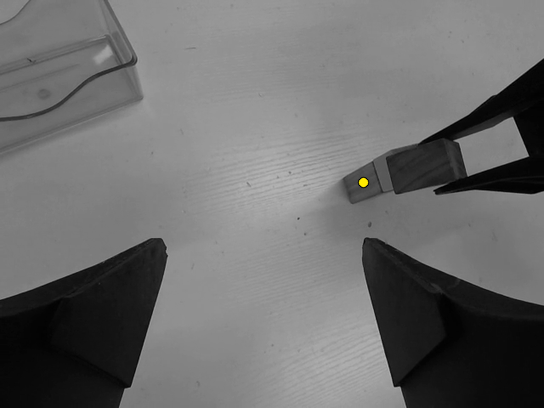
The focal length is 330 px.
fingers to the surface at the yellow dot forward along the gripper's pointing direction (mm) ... 132
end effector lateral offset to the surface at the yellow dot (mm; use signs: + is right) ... 89
